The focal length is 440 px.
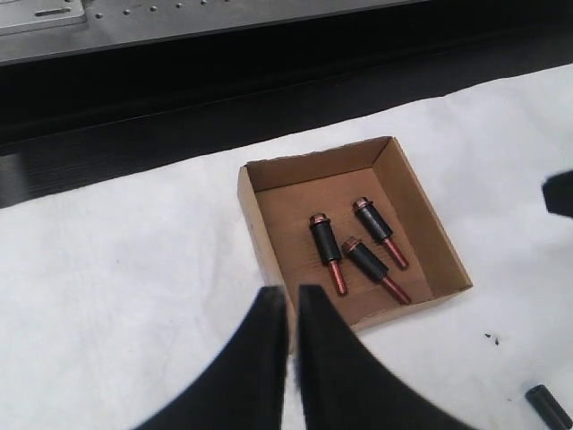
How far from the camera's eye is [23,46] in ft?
1.281

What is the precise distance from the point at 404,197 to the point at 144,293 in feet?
0.792

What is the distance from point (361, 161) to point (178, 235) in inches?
7.31

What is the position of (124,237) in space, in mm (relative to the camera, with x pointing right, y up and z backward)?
(-137, -35, -374)

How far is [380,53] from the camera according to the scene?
1.777 ft

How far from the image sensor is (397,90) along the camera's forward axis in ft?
1.740

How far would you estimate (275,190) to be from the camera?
1.378ft

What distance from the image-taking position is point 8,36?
0.395m

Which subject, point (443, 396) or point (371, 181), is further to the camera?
point (371, 181)

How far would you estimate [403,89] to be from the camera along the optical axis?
531 millimetres

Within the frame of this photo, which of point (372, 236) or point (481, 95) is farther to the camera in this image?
point (481, 95)

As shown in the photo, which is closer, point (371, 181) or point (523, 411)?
point (523, 411)

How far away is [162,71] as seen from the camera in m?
0.459

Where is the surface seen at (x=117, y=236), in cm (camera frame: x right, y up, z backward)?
(-14.3, -3.4, -37.4)

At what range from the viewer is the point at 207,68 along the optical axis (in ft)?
1.558

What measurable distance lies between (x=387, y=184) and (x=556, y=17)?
15.46 inches

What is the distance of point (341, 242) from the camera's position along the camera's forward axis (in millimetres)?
404

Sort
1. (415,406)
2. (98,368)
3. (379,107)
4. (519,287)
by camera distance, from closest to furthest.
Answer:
1. (415,406)
2. (98,368)
3. (519,287)
4. (379,107)

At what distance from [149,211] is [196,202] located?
0.041m

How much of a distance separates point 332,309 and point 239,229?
0.980 ft

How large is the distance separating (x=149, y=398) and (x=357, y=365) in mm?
289

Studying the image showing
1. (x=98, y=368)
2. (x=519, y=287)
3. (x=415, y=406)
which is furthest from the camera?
(x=519, y=287)

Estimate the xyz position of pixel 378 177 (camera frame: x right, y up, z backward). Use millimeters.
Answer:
(91, 18, -443)
